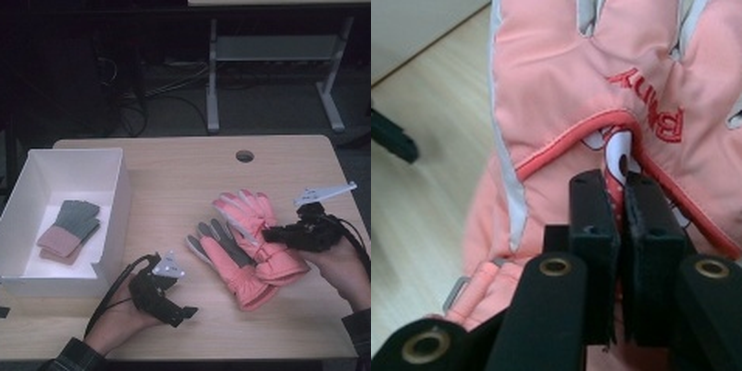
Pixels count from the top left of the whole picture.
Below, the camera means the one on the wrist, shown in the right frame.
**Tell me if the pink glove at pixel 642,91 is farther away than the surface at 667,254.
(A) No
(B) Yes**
B

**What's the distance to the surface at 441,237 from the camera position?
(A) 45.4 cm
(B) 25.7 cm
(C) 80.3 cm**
B

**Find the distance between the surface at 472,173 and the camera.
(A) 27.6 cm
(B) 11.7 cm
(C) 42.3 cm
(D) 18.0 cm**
A

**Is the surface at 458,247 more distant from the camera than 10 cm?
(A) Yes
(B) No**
A

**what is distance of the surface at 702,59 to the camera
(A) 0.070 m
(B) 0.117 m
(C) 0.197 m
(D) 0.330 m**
B

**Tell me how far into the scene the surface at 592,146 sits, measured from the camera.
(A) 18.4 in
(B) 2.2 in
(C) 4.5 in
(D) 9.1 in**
C

